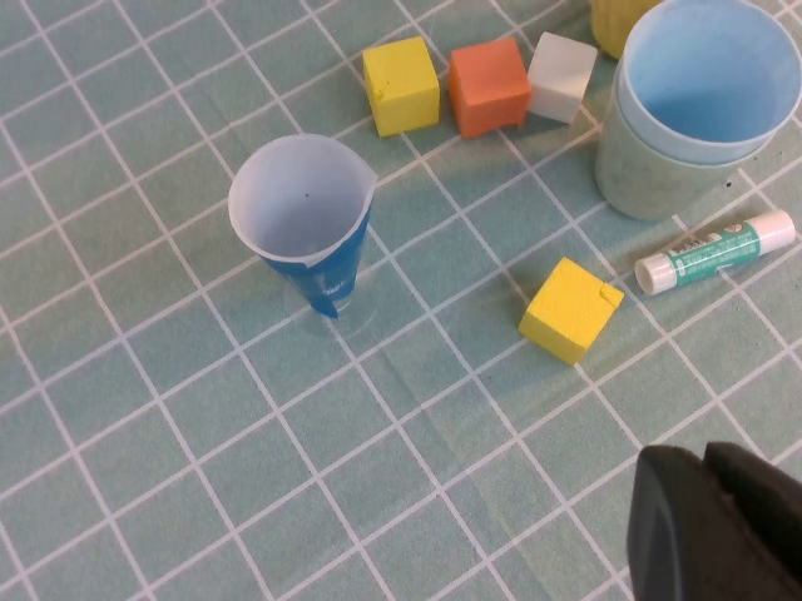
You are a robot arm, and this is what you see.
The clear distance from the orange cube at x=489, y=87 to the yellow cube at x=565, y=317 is 92mm.
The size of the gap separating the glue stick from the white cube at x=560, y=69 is 92mm.
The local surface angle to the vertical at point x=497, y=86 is 89°.
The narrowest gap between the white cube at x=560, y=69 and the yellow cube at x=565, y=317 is 96mm.
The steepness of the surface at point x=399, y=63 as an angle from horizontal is 1°.
